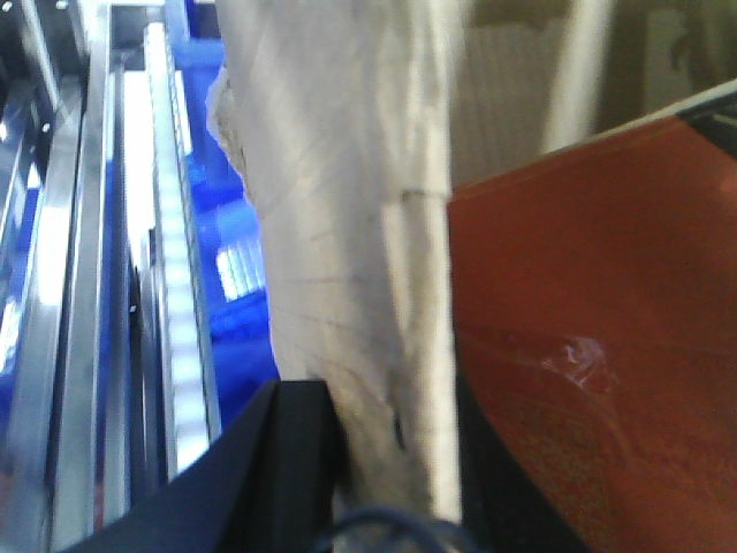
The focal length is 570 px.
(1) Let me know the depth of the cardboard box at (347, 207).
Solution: 93 mm.
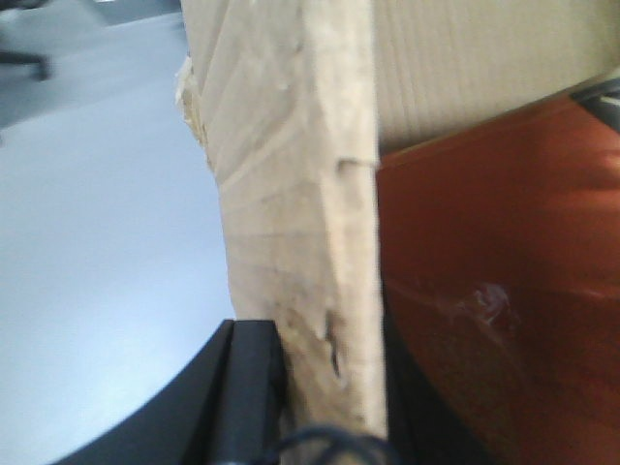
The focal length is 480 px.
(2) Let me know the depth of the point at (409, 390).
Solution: 81 mm.
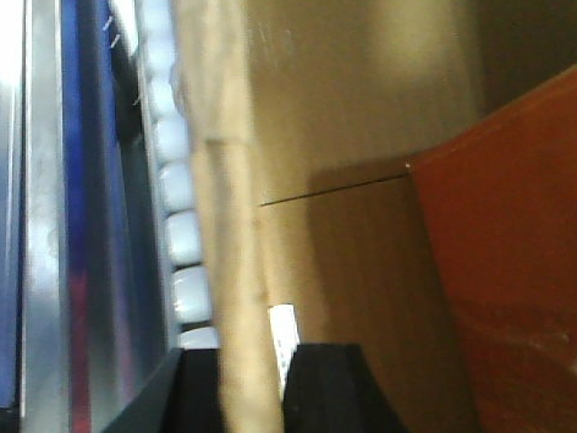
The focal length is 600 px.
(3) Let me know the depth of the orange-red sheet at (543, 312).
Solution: 217 mm.
